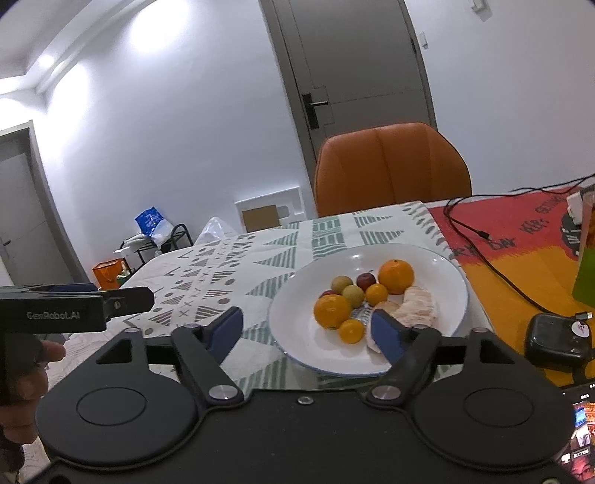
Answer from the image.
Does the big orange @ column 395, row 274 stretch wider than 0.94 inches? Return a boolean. true
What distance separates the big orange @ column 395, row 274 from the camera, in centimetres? approx. 29.6 centimetres
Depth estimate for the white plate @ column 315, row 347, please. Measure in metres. approx. 0.265 metres
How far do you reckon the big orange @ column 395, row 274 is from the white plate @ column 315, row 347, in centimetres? approx. 11.8 centimetres
